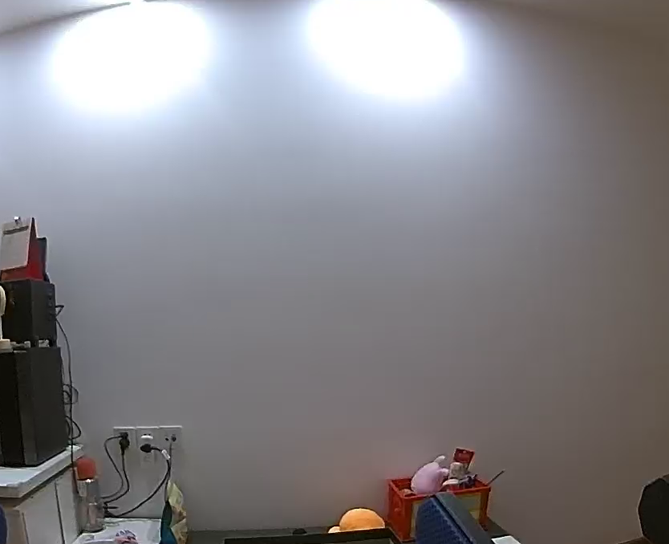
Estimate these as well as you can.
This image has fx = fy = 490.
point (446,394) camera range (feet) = 5.7
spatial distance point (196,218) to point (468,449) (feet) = 4.2
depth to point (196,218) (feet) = 5.5
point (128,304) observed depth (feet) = 5.2
